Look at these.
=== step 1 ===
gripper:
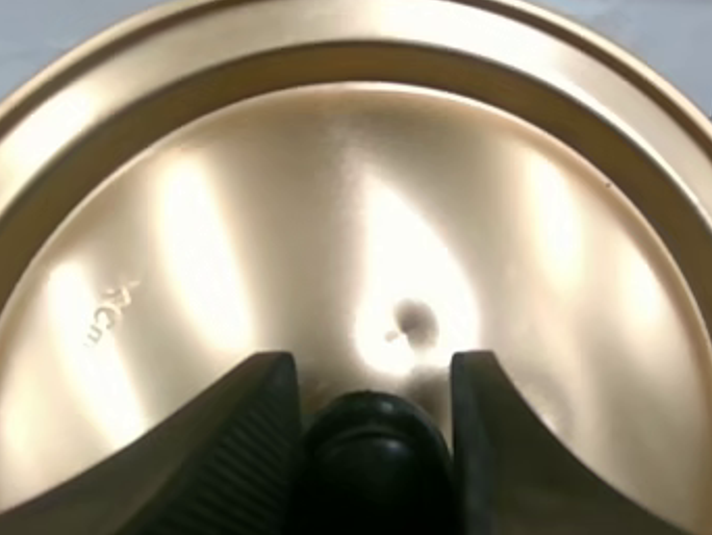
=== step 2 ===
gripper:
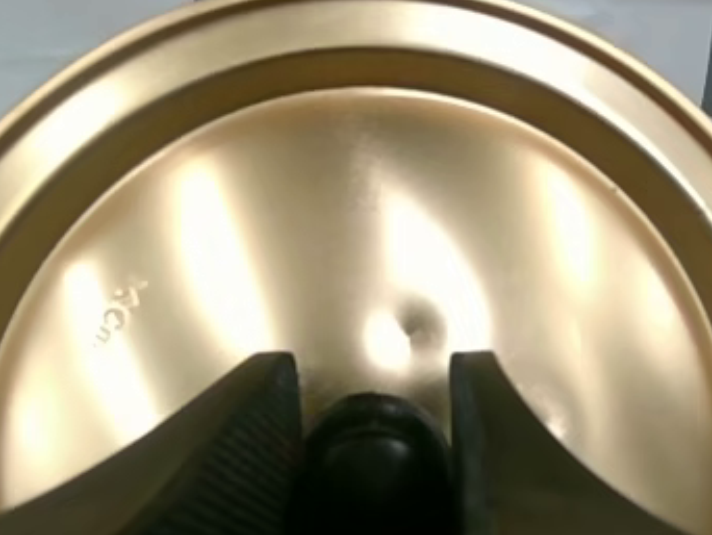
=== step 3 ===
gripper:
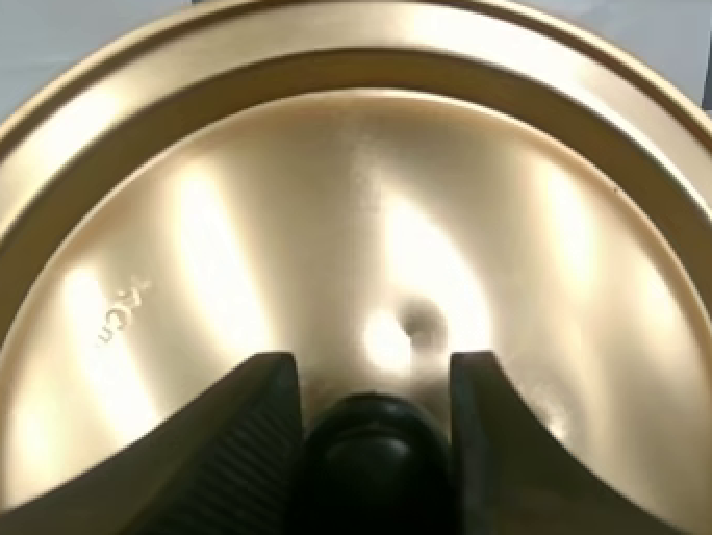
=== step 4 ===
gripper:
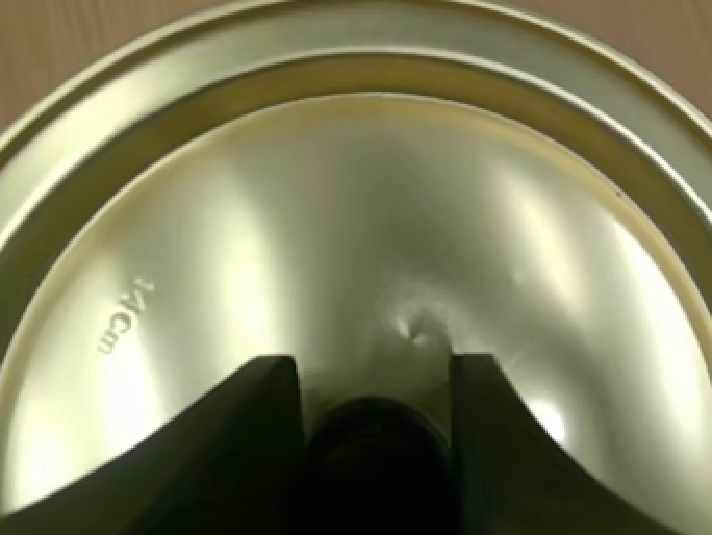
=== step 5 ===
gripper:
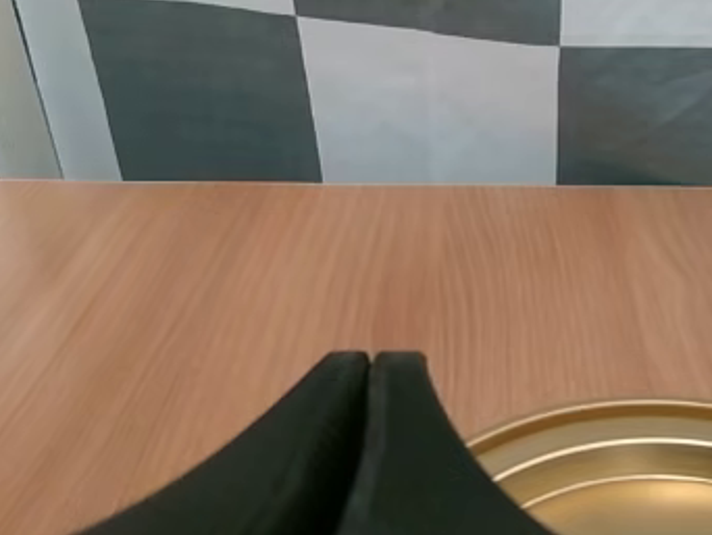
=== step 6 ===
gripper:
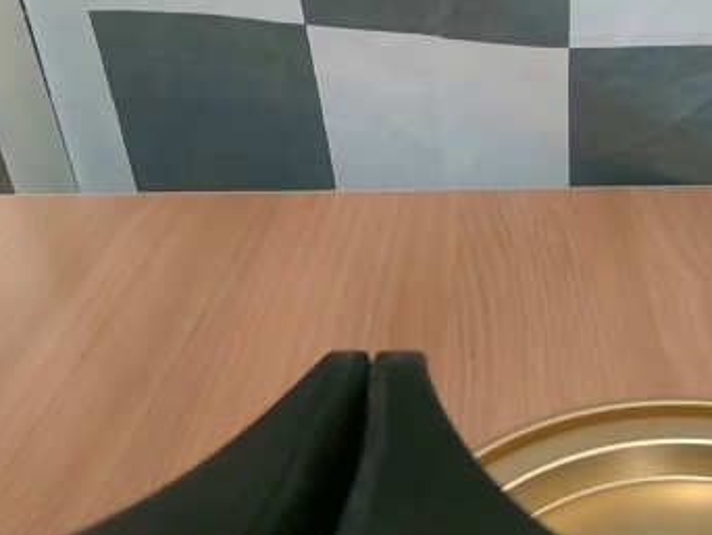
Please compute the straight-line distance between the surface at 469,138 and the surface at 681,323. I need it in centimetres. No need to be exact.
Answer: 18 cm.
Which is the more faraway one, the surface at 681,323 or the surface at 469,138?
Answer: The surface at 469,138.
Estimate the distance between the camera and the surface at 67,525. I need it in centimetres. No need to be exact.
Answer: 30 cm.
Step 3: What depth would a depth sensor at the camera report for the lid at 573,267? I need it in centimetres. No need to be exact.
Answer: 15 cm.
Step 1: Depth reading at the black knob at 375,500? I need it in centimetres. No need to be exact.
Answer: 12 cm.
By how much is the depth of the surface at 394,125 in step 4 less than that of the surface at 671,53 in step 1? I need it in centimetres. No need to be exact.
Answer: 32 cm.
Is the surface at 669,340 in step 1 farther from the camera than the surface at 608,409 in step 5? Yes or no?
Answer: No.
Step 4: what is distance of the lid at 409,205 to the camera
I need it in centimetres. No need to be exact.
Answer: 16 cm.
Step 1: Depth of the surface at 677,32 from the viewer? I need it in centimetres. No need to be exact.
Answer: 47 cm.
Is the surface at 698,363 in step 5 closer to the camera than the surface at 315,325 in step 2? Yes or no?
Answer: No.
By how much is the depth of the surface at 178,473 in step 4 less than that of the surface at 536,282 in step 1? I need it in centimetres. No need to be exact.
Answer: 7 cm.
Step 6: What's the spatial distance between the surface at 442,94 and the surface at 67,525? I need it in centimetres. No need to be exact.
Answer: 28 cm.
